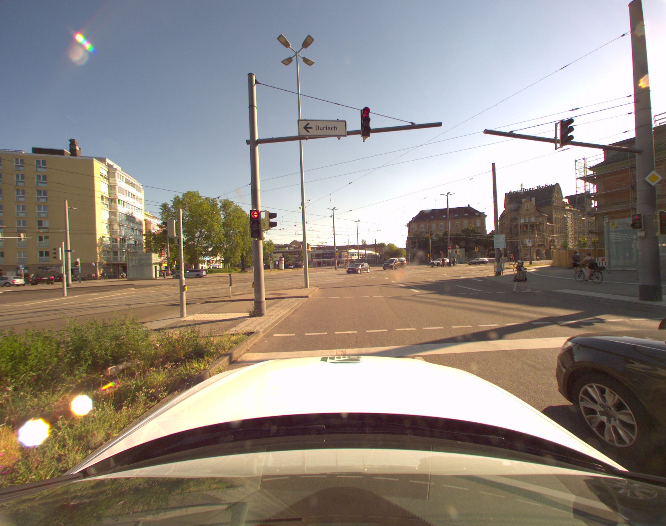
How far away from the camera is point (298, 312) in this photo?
7.99 m

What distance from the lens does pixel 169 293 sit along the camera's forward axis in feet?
53.9

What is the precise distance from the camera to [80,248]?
46299mm

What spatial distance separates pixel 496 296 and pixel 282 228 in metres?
21.3

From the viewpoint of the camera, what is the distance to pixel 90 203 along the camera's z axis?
4683 centimetres

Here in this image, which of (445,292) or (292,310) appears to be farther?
(445,292)

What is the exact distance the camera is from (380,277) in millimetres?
23714

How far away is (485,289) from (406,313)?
847cm

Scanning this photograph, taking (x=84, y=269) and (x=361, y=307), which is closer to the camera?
(x=361, y=307)

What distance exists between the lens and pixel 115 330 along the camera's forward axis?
414cm

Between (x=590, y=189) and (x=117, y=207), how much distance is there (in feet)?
256

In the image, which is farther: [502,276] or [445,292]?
[502,276]

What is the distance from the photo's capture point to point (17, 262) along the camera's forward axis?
143ft

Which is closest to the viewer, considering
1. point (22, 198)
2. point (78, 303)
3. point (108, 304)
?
point (108, 304)

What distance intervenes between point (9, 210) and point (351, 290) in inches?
2591

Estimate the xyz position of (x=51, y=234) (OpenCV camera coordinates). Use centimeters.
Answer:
(-5174, -480, 4503)

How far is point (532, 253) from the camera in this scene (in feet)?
260

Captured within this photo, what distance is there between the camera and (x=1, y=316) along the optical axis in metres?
9.59

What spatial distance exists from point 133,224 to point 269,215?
226ft

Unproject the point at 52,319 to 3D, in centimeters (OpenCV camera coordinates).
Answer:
(-983, 197, 858)

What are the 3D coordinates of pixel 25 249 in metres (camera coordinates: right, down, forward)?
(-55.18, -2.15, 44.04)

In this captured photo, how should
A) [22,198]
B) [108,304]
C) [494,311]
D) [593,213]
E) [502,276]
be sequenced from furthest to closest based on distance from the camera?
[22,198] > [593,213] > [502,276] > [108,304] > [494,311]

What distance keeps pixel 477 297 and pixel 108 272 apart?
217ft
